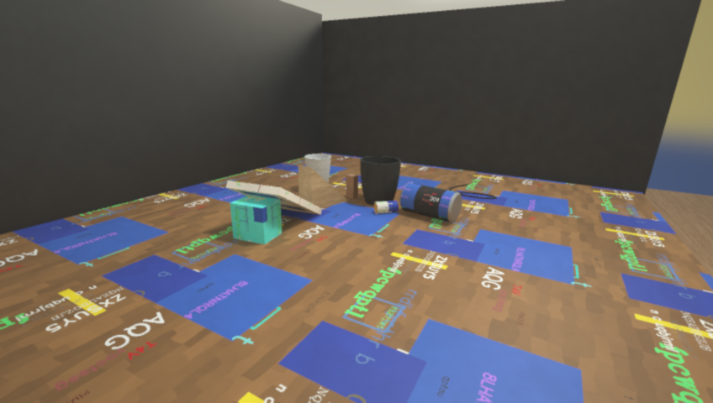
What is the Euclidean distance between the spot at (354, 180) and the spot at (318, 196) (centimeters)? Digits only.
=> 11.7
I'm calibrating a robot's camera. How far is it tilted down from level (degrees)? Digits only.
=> 18
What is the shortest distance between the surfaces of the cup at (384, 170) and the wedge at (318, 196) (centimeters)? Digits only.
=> 3.9
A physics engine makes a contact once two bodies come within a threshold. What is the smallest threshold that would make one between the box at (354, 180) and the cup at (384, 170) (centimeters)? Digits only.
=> 1.4
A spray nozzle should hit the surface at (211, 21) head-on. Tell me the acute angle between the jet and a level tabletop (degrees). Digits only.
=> 0
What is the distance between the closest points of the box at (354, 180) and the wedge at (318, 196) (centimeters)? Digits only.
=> 1.3
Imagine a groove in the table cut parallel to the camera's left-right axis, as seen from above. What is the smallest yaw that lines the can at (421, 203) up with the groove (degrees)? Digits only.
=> 38
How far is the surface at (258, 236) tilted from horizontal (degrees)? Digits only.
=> 90
